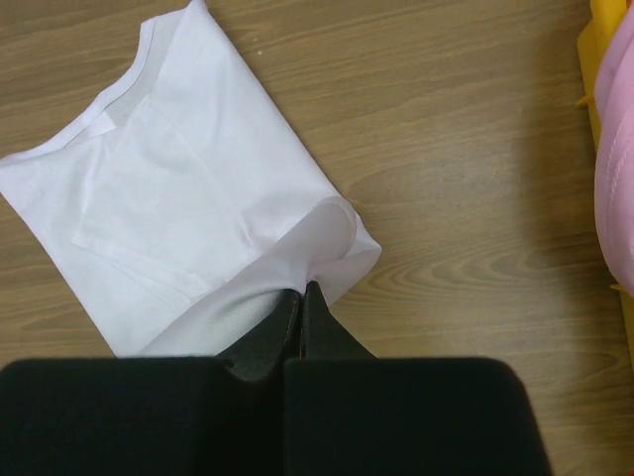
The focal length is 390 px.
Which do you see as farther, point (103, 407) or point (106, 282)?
point (106, 282)

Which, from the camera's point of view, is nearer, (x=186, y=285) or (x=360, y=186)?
(x=360, y=186)

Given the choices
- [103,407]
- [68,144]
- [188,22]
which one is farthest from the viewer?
[68,144]

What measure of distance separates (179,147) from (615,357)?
359mm

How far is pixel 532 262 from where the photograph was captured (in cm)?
27.4

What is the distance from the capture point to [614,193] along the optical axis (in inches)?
7.49

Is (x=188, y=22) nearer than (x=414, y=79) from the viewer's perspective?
No

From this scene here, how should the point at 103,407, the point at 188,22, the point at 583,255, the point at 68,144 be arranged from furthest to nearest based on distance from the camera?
the point at 68,144, the point at 188,22, the point at 583,255, the point at 103,407

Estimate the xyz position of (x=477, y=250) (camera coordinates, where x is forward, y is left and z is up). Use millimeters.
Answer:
(280, -114, -7)

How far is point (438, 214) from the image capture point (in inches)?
11.17

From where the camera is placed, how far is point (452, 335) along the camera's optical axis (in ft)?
0.934

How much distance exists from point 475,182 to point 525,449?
273mm

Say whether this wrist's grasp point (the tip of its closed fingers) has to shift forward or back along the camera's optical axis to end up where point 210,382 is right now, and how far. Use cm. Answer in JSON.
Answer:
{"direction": "back", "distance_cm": 11.1}

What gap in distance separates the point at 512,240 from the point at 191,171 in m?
0.251

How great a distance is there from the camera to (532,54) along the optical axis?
0.269 metres

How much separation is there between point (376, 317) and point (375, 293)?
0.062 ft

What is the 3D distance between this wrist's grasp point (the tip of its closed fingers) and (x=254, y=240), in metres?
0.166

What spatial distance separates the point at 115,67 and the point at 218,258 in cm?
18.3

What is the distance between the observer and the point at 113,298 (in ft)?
1.083

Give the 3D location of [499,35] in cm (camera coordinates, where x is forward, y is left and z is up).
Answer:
(27.2, -12.7, 14.5)

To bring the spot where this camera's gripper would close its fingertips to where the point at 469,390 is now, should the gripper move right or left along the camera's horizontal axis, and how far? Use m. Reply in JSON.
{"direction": "right", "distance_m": 0.019}

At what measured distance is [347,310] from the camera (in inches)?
11.69

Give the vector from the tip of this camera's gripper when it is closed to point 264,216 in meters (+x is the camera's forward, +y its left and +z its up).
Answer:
(0.157, 0.037, 0.038)

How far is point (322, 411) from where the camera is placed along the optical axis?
3.2 centimetres

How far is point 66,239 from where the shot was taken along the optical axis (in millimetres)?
337

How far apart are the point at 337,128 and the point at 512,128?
0.410ft

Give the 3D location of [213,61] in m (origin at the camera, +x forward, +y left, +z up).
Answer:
(0.308, 0.085, 0.142)
